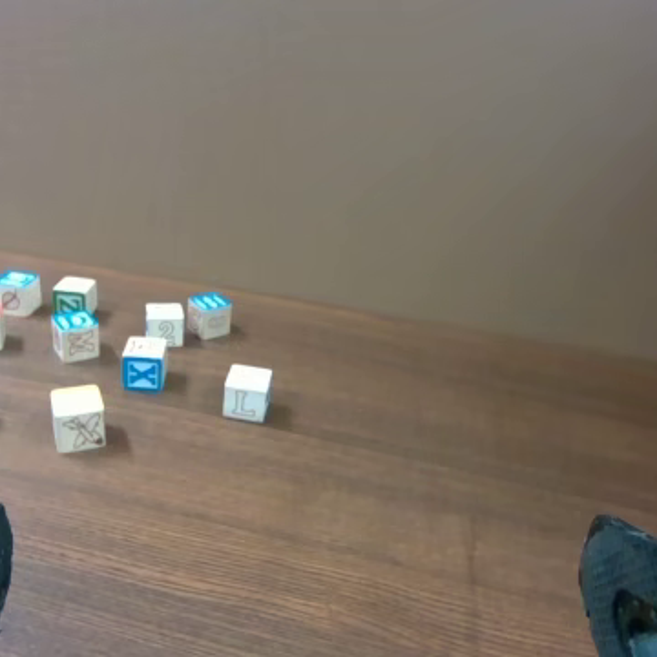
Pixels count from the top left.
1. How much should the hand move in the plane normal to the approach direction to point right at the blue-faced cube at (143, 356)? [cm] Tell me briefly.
Go 11.7 centimetres to the left and 13.2 centimetres down.
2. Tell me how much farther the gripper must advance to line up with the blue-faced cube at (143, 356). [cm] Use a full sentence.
Projected onto the approach axis, the distance from the fingertips to the blue-faced cube at (143, 356) comes to 31.9 centimetres.
